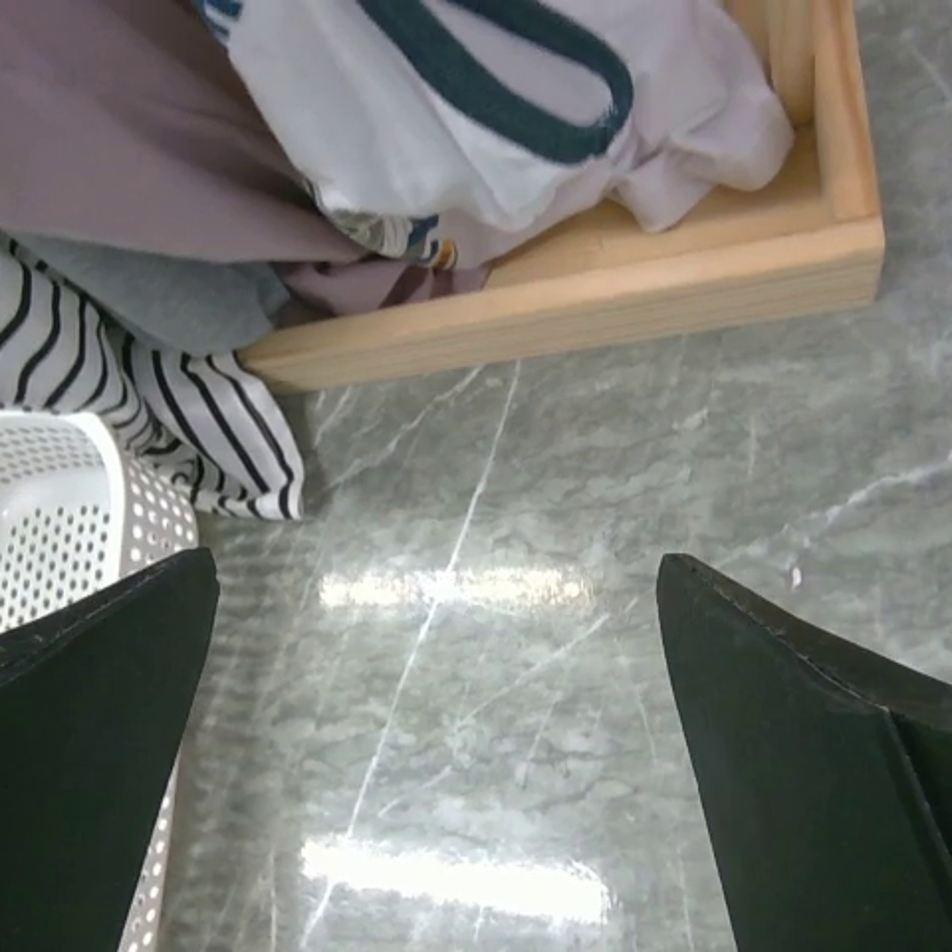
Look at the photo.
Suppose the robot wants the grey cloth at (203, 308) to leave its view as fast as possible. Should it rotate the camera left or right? Right.
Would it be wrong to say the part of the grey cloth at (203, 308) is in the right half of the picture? Yes.
